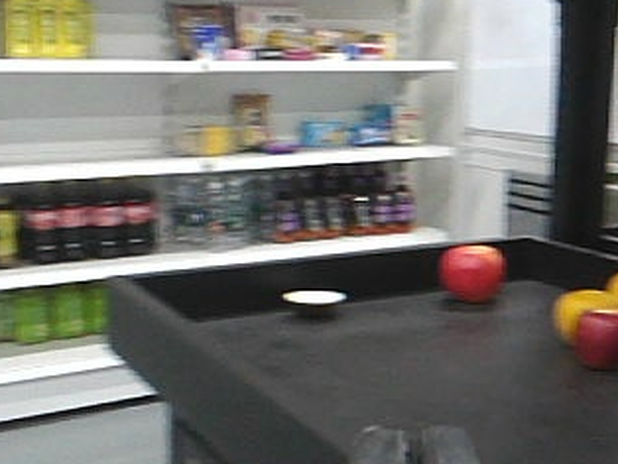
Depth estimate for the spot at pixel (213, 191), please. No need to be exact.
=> ~309 cm
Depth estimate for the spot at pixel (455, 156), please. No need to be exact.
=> ~330 cm
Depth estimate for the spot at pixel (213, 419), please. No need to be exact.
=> ~97 cm
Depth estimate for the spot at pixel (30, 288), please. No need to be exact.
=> ~303 cm
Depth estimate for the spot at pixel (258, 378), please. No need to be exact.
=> ~90 cm
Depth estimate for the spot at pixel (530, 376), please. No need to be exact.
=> ~110 cm
